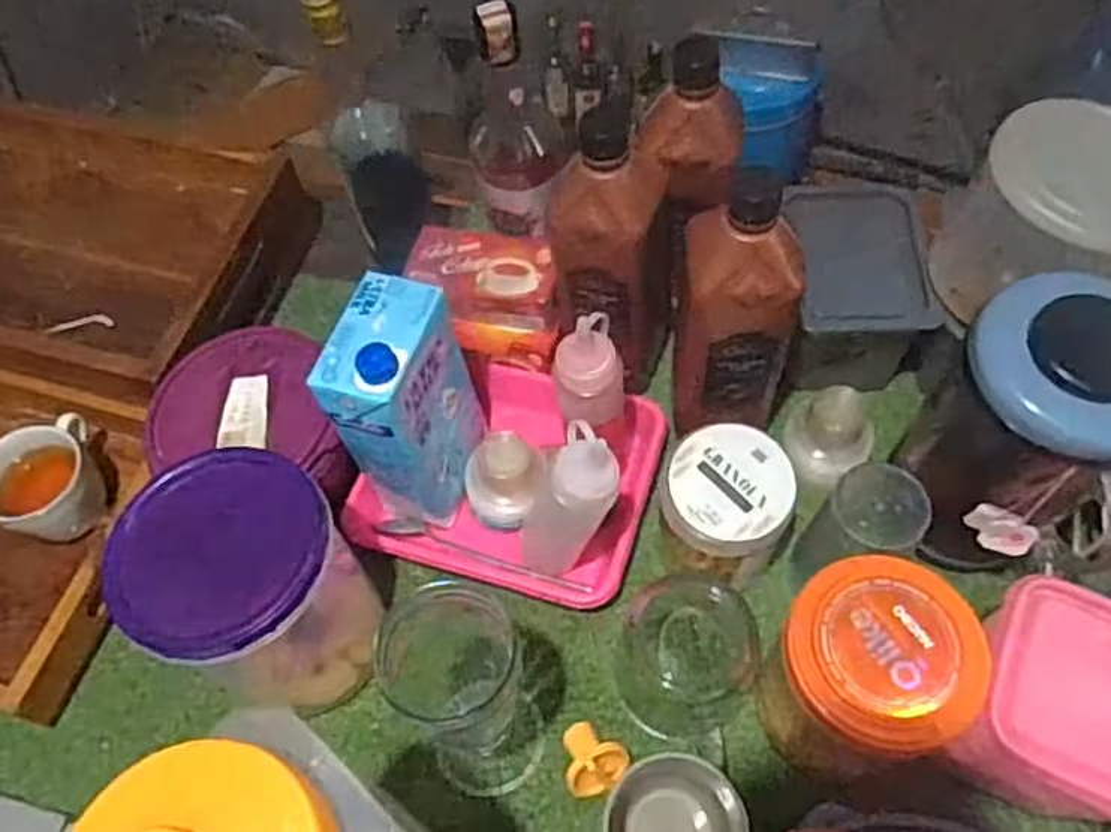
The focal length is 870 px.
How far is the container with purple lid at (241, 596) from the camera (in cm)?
59.3
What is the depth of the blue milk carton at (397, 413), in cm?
63.4
